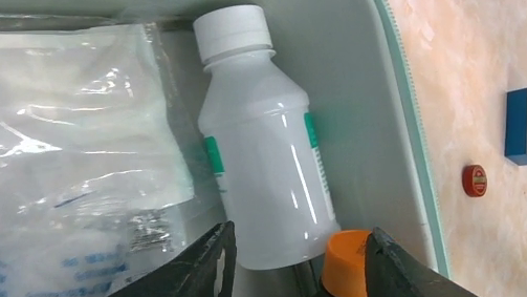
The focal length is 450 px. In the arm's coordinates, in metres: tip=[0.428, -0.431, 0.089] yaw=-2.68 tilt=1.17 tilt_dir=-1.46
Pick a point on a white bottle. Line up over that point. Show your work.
White bottle: at (257, 125)
Where the gripper would land: (247, 241)
Error right in the image ~ -0.006 m (measured in the arm's xy plane; from this camera angle, the point appears right of the landing spot)
Error up in the image ~ 0.041 m
Image right, in the arm's axes = (cos(yaw), sin(yaw)) = (cos(-2.68), sin(-2.68)) = (-0.895, -0.445)
Image up, in the arm's axes = (-sin(yaw), cos(yaw)) = (0.445, -0.895)
Move = error right * image right + error up * image up = -0.006 * (-0.895, -0.445) + 0.041 * (0.445, -0.895) = (0.024, -0.034) m
New position = tip + move = (0.428, -0.431) + (0.024, -0.034) = (0.452, -0.465) m
Length of the move = sqrt(0.024**2 + (-0.034)**2) = 0.042 m
Lined up already (within 0.02 m)? 0.042 >= 0.02, so no
